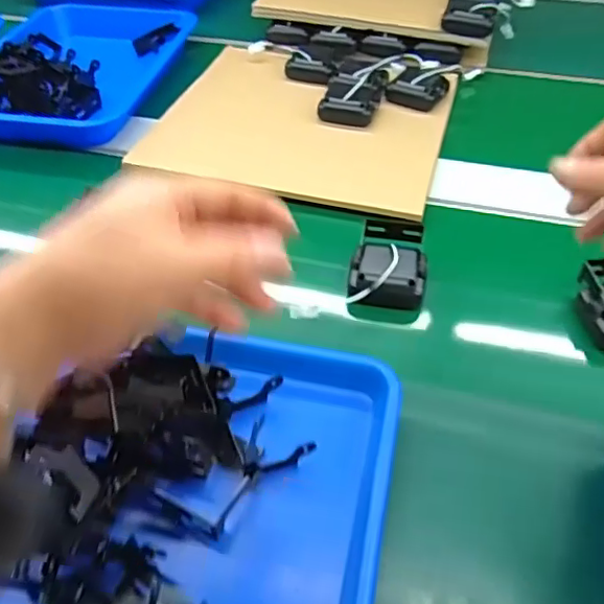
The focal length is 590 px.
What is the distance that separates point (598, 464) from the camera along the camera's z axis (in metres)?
0.444

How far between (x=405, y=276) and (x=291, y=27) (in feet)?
1.751

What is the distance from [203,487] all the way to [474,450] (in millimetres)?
231

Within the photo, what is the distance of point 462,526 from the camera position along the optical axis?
480 mm

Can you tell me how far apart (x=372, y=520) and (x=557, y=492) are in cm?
17.1

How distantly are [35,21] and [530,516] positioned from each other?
96.5 centimetres

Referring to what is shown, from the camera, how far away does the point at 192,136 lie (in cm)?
73.1

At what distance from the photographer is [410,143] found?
0.715 metres

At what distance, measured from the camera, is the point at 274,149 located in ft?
2.396

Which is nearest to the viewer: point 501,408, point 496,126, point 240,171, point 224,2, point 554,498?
point 554,498

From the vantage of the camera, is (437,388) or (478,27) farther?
(478,27)

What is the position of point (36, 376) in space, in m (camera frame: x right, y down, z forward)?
(-0.098, 0.028, 0.217)

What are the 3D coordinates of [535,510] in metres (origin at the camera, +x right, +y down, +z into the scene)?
(0.182, 0.163, 0.459)

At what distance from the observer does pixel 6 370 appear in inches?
8.11

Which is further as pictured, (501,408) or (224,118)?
(224,118)

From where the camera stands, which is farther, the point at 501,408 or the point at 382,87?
the point at 382,87

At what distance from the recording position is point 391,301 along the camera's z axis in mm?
547

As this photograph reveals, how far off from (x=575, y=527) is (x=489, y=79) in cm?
64.3

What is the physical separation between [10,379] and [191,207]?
0.098 meters

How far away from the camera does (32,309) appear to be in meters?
0.209

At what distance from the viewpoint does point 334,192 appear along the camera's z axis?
2.240 ft

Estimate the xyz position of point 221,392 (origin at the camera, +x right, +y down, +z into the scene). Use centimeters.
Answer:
(-6.2, 6.9, 44.8)

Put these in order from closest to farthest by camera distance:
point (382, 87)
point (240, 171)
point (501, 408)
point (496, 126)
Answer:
point (501, 408) < point (240, 171) < point (382, 87) < point (496, 126)
